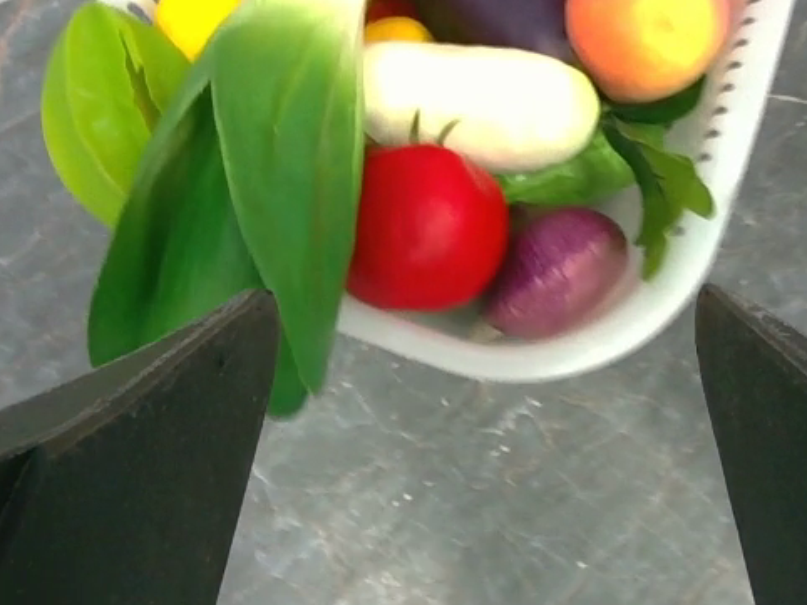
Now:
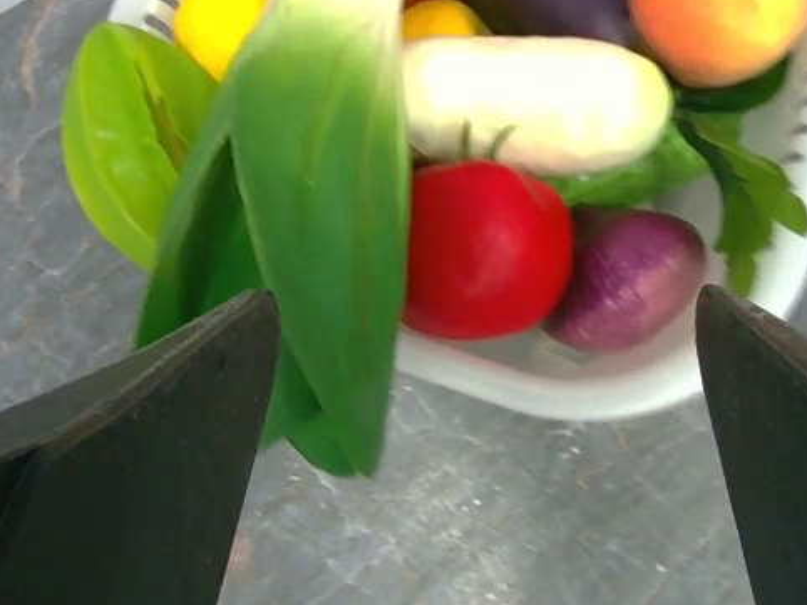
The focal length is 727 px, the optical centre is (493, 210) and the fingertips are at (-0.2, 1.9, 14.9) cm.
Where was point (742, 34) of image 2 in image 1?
[662, 52]
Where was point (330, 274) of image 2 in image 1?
[291, 209]
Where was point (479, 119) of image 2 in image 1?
[428, 113]
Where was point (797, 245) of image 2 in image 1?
[702, 226]
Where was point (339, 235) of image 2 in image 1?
[300, 180]
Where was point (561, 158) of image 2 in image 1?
[501, 153]
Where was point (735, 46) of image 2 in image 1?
[656, 63]
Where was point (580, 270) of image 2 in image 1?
[513, 253]
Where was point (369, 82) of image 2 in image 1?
[333, 60]
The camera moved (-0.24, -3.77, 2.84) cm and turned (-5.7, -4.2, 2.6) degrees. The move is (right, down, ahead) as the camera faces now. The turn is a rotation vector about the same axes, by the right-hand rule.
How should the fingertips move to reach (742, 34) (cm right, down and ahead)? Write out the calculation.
Same point in image 1: (662, 52)
Lens distortion: small
Corrected for the turn = (662, 52) rotated by (5.7, 4.2, -2.6) degrees = (715, -39)
Parallax in y = -39 − 34 = -73 px
Pixels from centre = -39 − 210 = -249 px
Depth = (focal length × move down − pixels from centre × move ahead) / parallax = (727 × (-3.77) − (-249) × 2.84) / (-73) = (-2740.79 − (-707.16)) / (-73) = -2033.63 / (-73) = 27.9 cm
Right of the camera = (x − centre x) × depth / focal length = (742 − 493) × 27.9 / 727 = 9.6 cm
Down from the camera = (y − centre y) × depth / focal length = (34 − 210) × 27.9 / 727 = -6.8 cm
From the fingertips = (right, down, depth) − fingertips = (9.6, -6.8, 27.9) − (-0.2, 1.9, 14.9) = (9.8, -8.7, 13.0) cm
If I closed now, would that point be between the fingertips? no
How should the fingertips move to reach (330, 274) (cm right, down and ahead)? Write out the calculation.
Same point in image 1: (291, 209)
Lens distortion: small
Corrected for the turn = (291, 209) rotated by (5.7, 4.2, -2.6) degrees = (345, 145)
Parallax in y = 145 − 274 = -129 px
Pixels from centre = 145 − 210 = -65 px
Depth = (focal length × move down − pixels from centre × move ahead) / parallax = (727 × (-3.77) − (-65) × 2.84) / (-129) = (-2740.79 − (-184.6)) / (-129) = -2556.19 / (-129) = 19.8 cm
Right of the camera = (x − centre x) × depth / focal length = (330 − 493) × 19.8 / 727 = -4.4 cm
Down from the camera = (y − centre y) × depth / focal length = (274 − 210) × 19.8 / 727 = 1.7 cm
From the fingertips = (right, down, depth) − fingertips = (-4.4, 1.7, 19.8) − (-0.2, 1.9, 14.9) = (-4.2, -0.2, 4.9) cm
If I closed now, would that point be between the fingertips? no
